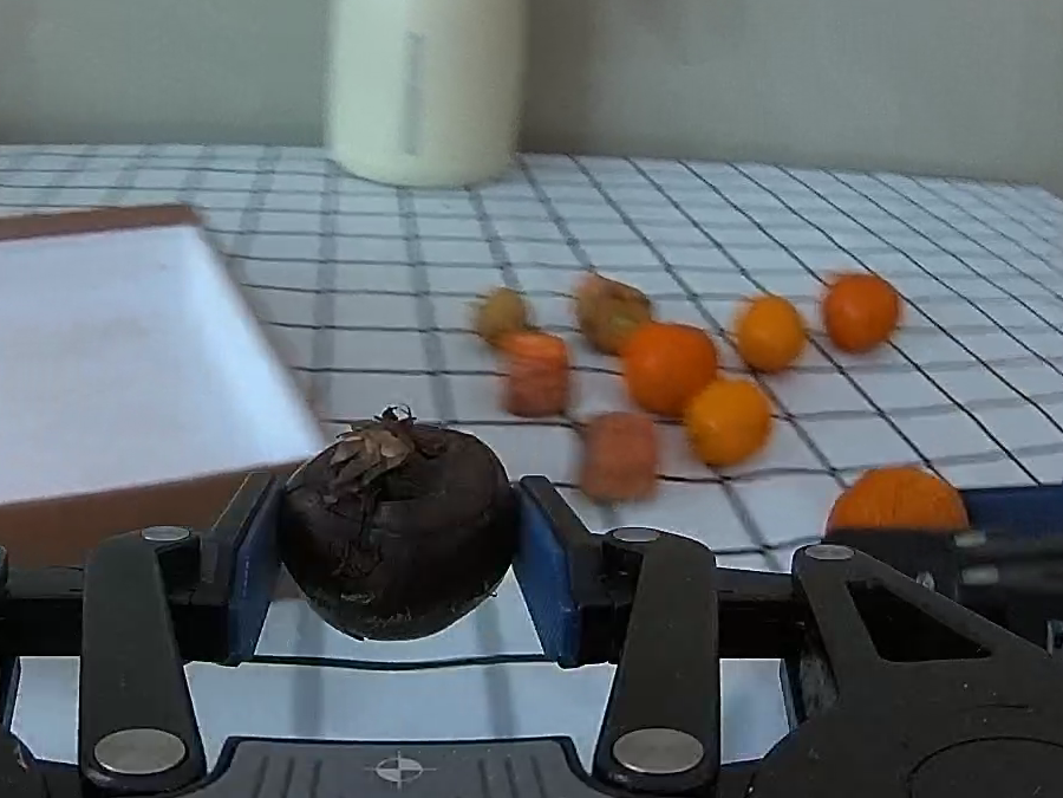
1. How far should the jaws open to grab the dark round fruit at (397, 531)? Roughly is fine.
Approximately 37 mm
